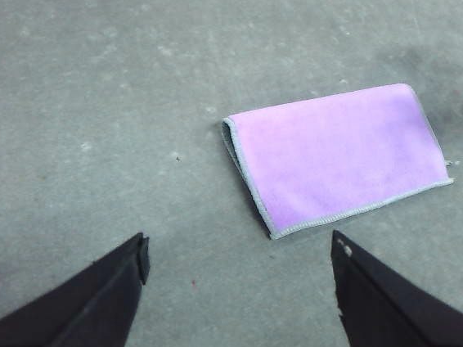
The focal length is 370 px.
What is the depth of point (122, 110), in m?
0.363
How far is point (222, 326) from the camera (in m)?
0.280
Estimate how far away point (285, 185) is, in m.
0.347
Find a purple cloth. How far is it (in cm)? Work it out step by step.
Location: (320, 161)
Edges: (319, 98), (354, 213)
Span in pixels = √((354 - 319)² + (213 - 98)²) = 120 px
True span ≈ 12.9 cm
Distance = focal length × true span / span in pixels = 370 × 12.9 / 120 = 39.8 cm
